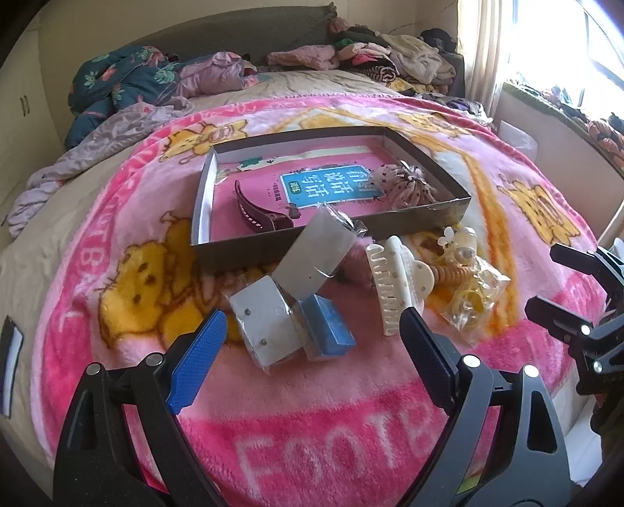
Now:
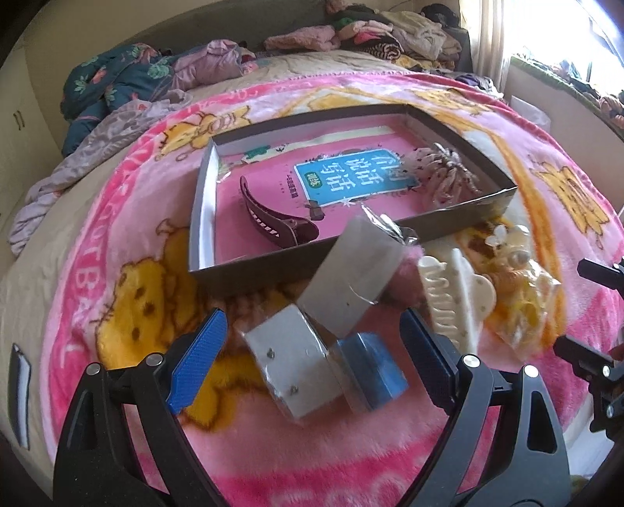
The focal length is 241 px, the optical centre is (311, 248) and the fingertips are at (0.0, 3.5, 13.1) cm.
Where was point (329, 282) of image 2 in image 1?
[296, 259]
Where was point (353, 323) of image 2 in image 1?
[312, 291]
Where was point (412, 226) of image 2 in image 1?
[363, 220]
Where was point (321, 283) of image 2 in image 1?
[290, 260]
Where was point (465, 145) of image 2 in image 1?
[430, 163]
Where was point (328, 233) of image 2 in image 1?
[299, 224]
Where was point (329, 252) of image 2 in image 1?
[297, 237]
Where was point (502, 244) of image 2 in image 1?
[450, 242]
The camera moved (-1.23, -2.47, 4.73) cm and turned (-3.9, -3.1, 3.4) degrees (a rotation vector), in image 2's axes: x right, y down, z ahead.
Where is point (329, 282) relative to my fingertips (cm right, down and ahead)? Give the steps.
Same point in image 1: (296, 259)
Lens distortion: small
Without the rotation = (296, 259) rotated by (3.9, 3.1, -3.4) degrees = (309, 243)
Parallax in y = 243 - 282 = -39 px
Pixels from centre = 243 - 248 = -5 px
Depth = (focal length * move down - pixels from centre * move ahead) / parallax = (241 * (-2.47) - (-5) * 4.73) / (-39) = (-595.27 - (-23.65)) / (-39) = -571.62 / (-39) = 14.7 cm
Right of the camera = (x - centre x) * depth / focal length = (329 - 311) * 14.7 / 241 = 1.1 cm
Down from the camera = (y - centre y) * depth / focal length = (282 - 248) * 14.7 / 241 = 2.1 cm
From the fingertips = (right, down, depth) - fingertips = (1.1, 2.1, 14.7) - (0.0, 3.5, 13.1) = (1.1, -1.4, 1.6) cm
Between the fingers? no
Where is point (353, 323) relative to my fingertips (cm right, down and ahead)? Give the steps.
Same point in image 1: (312, 291)
Lens distortion: too large to triangulate
Depth by eye ≈ 14.2 cm
Right of the camera ≈ 2.6 cm
Down from the camera ≈ 4.6 cm
From the fingertips = (right, down, depth) - fingertips = (2.6, 4.6, 14.2) - (0.0, 3.5, 13.1) = (2.6, 1.1, 1.1) cm
Between the fingers? maybe
